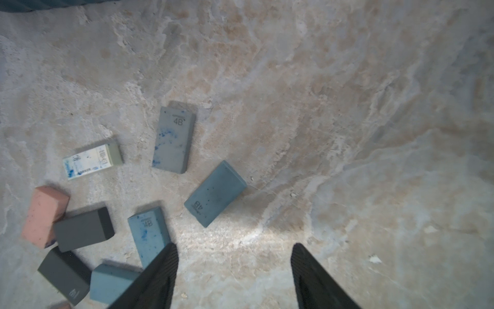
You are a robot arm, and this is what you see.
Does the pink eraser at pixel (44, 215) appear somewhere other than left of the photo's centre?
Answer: no
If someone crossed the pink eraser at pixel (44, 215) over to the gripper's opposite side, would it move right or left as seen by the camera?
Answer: right
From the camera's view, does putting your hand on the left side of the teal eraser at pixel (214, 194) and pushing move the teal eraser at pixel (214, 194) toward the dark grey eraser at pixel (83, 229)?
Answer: no
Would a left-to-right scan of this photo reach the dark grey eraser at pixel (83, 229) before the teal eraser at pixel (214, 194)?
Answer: yes
